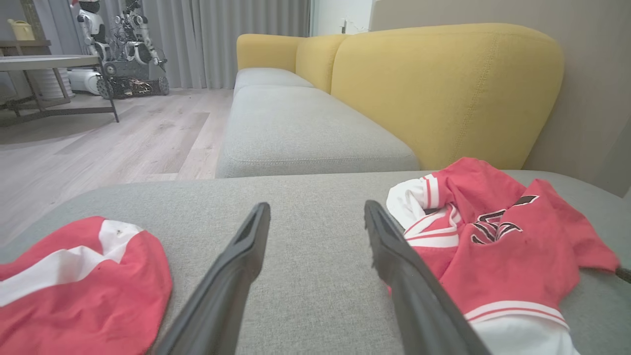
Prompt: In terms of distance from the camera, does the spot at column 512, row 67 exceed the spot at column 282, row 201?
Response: yes

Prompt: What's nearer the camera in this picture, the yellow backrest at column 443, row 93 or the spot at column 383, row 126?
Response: the yellow backrest at column 443, row 93

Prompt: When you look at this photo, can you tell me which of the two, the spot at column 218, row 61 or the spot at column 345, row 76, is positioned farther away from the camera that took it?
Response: the spot at column 218, row 61

